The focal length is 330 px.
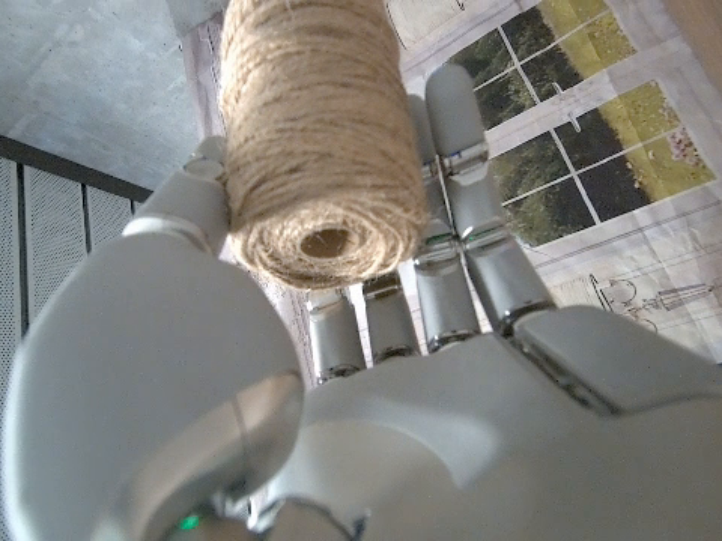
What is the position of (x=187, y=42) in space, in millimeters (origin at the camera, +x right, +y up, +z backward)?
(-498, 595, -914)

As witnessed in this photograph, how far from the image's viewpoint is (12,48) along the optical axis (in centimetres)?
80.5

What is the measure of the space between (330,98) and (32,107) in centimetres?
141.1

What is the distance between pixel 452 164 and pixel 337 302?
0.200 feet

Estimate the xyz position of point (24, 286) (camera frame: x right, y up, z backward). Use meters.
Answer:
(-1.029, -0.044, -0.908)

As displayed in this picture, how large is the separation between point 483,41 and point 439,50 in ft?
0.230

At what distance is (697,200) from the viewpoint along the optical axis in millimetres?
474

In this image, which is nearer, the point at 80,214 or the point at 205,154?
the point at 205,154

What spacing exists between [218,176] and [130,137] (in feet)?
4.702

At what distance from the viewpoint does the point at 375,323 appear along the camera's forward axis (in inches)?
5.13

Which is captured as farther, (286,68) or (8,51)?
(8,51)

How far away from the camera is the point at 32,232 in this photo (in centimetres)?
97.3

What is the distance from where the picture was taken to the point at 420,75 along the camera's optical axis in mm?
626

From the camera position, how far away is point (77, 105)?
1.000 meters

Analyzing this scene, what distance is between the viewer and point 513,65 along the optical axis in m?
0.576

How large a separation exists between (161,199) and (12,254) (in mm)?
1315

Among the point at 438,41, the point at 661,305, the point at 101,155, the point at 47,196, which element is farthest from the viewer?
the point at 101,155

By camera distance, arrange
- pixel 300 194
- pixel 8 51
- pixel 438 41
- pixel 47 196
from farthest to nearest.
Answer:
pixel 47 196
pixel 8 51
pixel 438 41
pixel 300 194

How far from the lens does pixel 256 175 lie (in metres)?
0.084

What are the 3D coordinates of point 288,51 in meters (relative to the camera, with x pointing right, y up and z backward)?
(-0.020, 0.053, -0.087)

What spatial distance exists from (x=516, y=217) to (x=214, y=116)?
2.339 feet

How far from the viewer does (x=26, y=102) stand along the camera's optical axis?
0.932 metres
